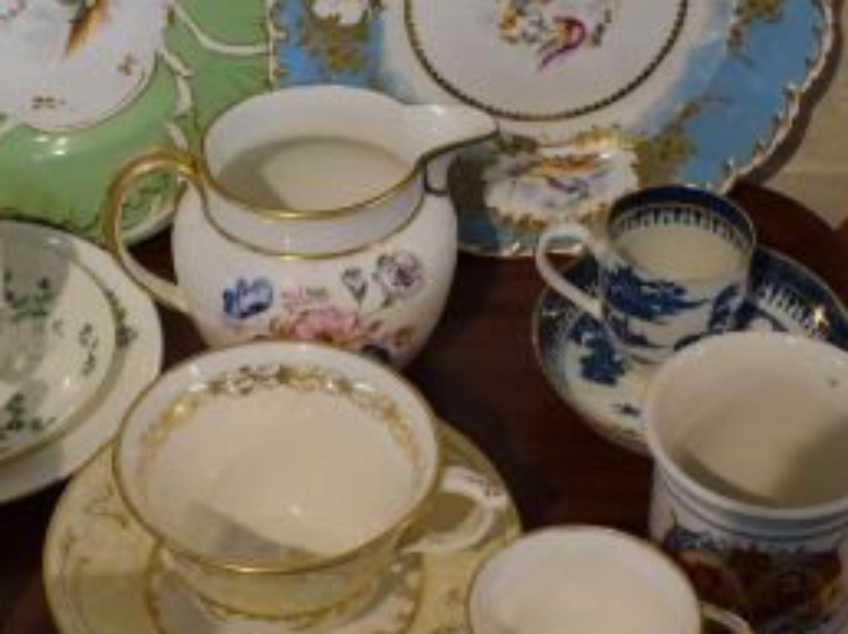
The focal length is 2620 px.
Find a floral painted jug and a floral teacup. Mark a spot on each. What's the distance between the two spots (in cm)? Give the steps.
Floral painted jug: pixel (313, 221), depth ~ 88.4 cm
Floral teacup: pixel (287, 481), depth ~ 88.6 cm
Gap in the image plane ~ 8.8 cm
Depth gap = 88.6 - 88.4 = 0.2 cm
Straight-line distance = sqrt(gap in the image plane**2 + depth gap**2) = sqrt(8.8**2 + 0.2**2) = 8.8 cm
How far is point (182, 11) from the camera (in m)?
0.974
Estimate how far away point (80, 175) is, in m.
0.993
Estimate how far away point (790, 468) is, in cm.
88.3
